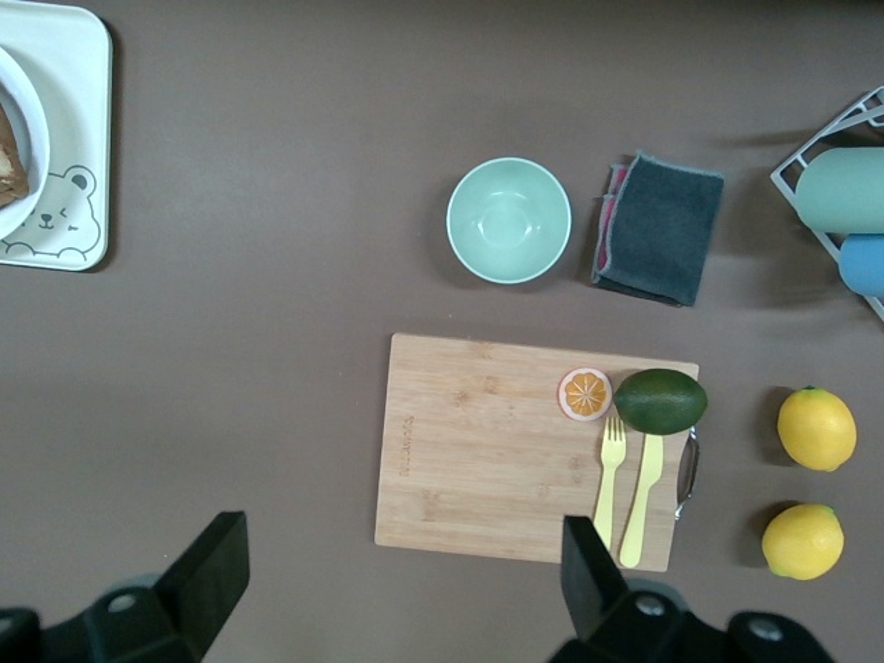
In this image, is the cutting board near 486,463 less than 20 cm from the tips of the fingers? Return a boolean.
False
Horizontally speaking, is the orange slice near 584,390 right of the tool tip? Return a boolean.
True
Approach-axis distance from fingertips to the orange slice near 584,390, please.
40.3 cm.
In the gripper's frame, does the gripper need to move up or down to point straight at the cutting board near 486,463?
Down.
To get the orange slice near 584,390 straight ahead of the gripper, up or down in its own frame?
Down.
